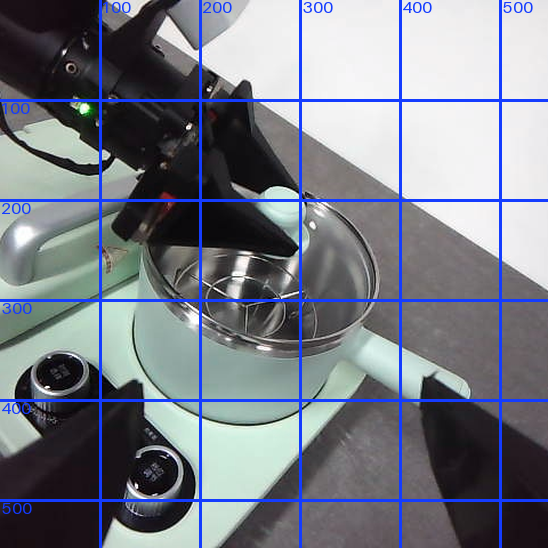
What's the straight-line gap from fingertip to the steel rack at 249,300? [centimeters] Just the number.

27.7

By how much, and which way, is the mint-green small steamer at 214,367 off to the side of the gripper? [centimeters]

4.0 left

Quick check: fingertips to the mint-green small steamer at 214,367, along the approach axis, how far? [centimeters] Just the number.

15.7

